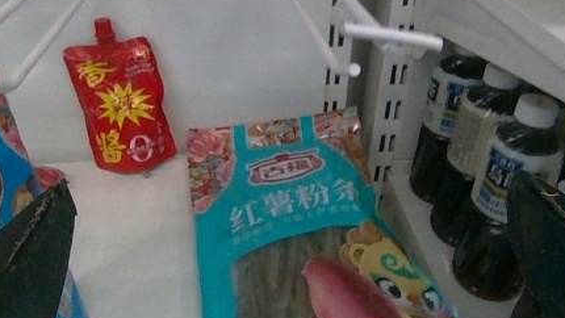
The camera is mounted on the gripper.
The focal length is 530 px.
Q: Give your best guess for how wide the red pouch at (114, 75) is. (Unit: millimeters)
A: 88 mm
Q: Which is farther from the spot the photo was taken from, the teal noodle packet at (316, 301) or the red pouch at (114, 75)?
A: the red pouch
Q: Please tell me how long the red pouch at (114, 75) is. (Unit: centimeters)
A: 17.4 cm
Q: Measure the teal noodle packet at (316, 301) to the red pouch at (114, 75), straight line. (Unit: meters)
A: 0.302 m
